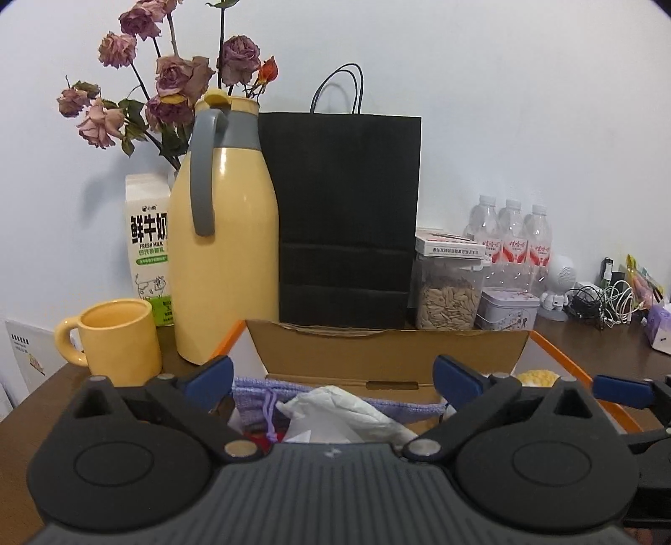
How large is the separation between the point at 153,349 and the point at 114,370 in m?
0.053

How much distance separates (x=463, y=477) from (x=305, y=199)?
42.7 centimetres

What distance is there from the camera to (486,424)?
0.068m

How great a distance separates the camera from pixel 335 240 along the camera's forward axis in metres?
0.449

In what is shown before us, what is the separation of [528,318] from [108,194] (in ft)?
2.802

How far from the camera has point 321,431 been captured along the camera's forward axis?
16.4cm

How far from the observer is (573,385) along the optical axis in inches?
2.92

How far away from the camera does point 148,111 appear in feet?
1.203

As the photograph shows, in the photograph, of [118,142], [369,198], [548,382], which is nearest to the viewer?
[548,382]

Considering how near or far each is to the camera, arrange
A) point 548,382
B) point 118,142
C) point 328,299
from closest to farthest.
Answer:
point 548,382
point 328,299
point 118,142

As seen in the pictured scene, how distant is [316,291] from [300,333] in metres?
0.162

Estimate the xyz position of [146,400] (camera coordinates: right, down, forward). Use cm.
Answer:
(-5.7, 3.7, 7.9)

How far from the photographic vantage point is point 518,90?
0.472m

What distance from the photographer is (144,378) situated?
28.2 centimetres

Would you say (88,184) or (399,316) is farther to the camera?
(88,184)

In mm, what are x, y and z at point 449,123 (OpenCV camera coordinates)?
(215, -290, 499)

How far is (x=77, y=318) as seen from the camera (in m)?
0.255

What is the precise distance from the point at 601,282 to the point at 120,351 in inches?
36.13

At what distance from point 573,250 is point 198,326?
750 mm

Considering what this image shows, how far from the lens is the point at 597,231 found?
0.546 metres

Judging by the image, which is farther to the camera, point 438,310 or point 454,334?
point 438,310

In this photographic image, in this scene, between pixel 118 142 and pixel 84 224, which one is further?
pixel 84 224

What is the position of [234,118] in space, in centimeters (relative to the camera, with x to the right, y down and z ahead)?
(-10.7, -17.6, 29.6)
